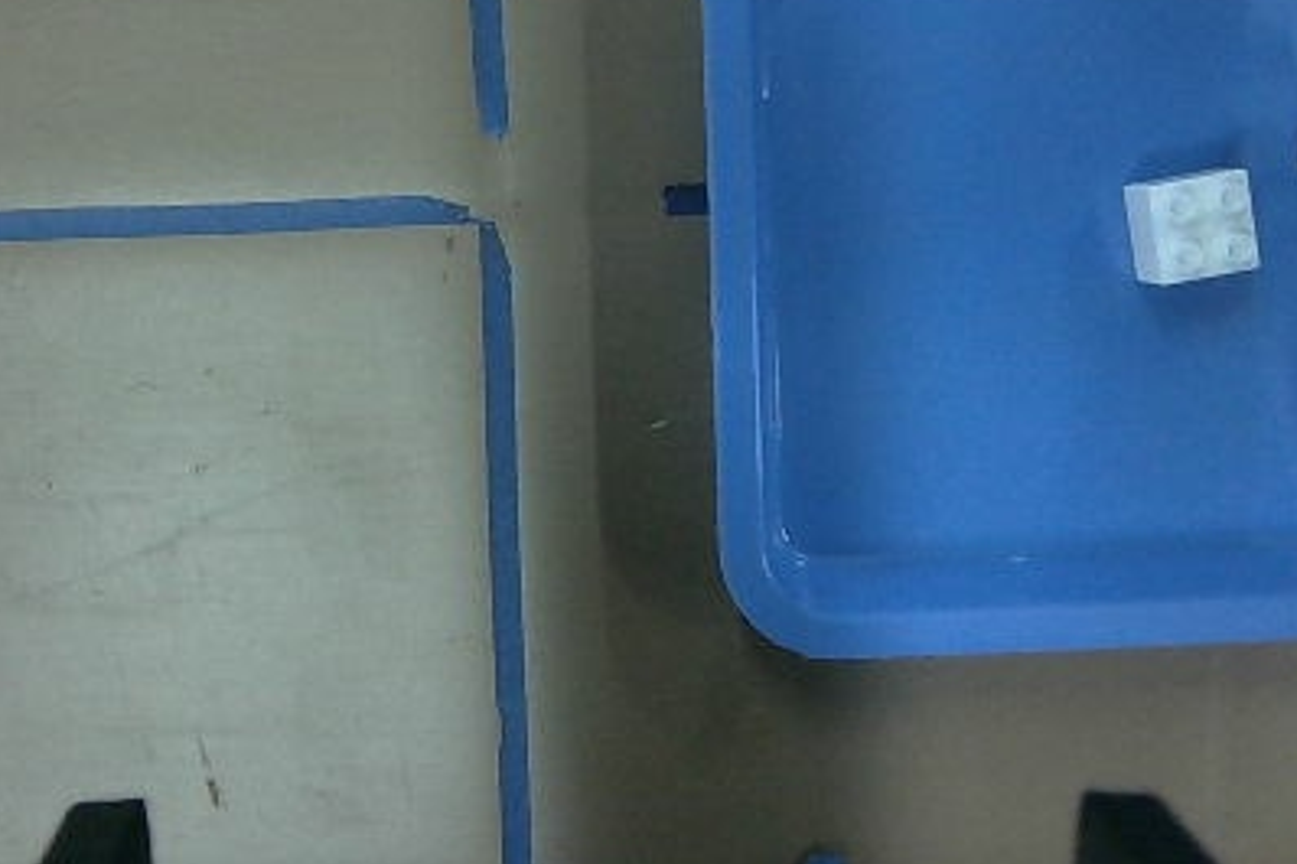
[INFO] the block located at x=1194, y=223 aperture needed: 1.4 inches
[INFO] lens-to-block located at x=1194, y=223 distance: 18.7 inches
